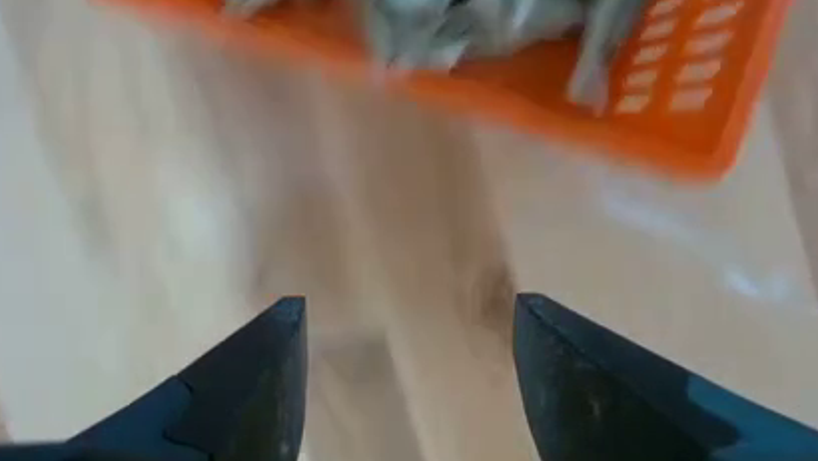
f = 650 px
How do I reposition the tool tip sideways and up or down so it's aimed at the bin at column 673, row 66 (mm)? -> right by 72 millimeters, then up by 34 millimeters
